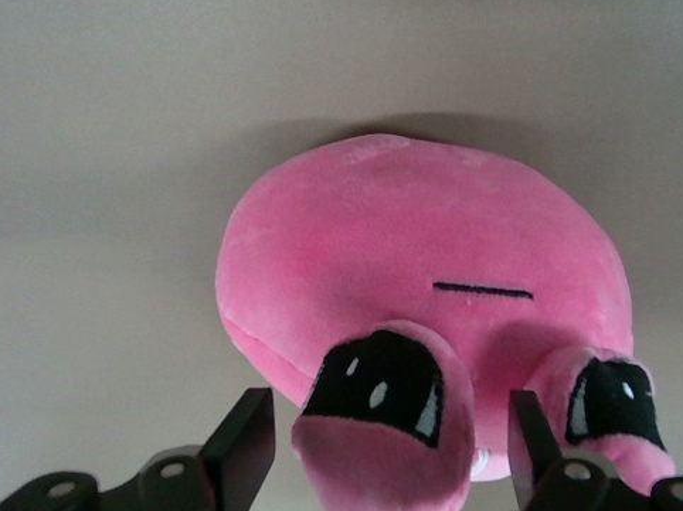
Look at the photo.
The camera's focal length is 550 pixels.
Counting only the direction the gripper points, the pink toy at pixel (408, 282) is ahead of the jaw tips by 28 millimetres.
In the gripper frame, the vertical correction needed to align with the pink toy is 40 millimetres up.
